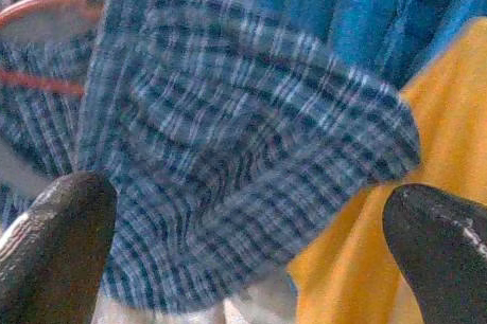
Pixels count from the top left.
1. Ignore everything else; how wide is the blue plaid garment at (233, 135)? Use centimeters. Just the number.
22
